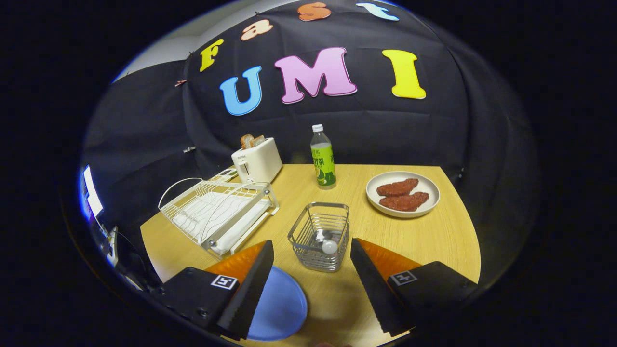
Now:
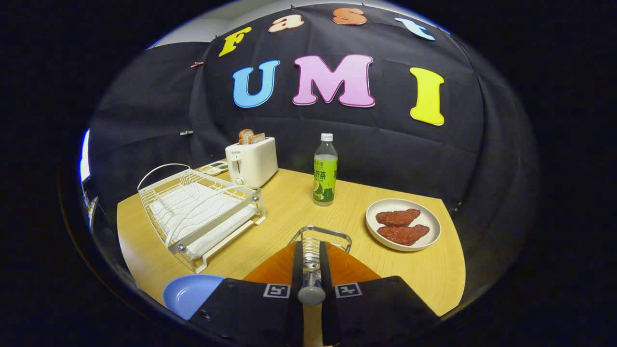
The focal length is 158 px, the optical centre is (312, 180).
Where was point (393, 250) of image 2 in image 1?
[397, 218]
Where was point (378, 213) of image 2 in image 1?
[378, 187]
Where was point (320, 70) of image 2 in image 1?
[300, 68]
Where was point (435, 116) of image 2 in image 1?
[416, 90]
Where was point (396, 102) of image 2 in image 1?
[377, 84]
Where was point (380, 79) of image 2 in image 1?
[357, 66]
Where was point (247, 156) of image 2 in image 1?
[252, 159]
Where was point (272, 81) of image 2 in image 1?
[259, 86]
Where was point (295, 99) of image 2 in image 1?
[284, 99]
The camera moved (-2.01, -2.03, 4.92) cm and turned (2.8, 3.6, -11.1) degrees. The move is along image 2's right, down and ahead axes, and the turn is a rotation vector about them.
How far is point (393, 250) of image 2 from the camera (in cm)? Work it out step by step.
Same point in image 1: (397, 218)
Lens distortion: too large to triangulate
Depth ≈ 25.6 cm
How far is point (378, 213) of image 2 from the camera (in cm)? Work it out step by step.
Same point in image 1: (378, 187)
Lens distortion: too large to triangulate
Depth ≈ 35.5 cm
